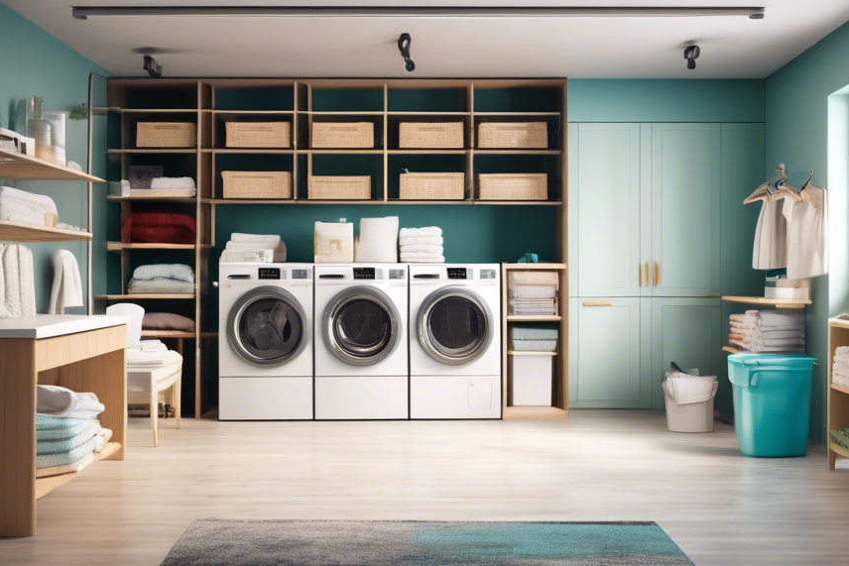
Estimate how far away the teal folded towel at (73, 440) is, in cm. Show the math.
Edges: (36, 451), (99, 428)
True size ≈ 26.0 cm
Size in pixels = √((99 - 36)² + (451 - 428)²) = 67 px
Focal length ≈ 710 px
Depth = focal length · true size / size in pixels = 710 · 26.0 / 67 = 275.5 cm
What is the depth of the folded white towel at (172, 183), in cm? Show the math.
Edges: (150, 182), (195, 183)
True size ≈ 31.0 cm
Size in pixels = √((195 - 150)² + (183 - 182)²) = 45 px
Depth = focal length · true size / size in pixels = 710 · 31.0 / 45 = 489.1 cm
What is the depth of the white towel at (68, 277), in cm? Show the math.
Edges: (68, 250), (63, 314)
True size ≈ 36.5 cm
Size in pixels = √((68 - 63)² + (314 - 250)²) = 64 px
Depth = focal length · true size / size in pixels = 710 · 36.5 / 64 = 404.9 cm
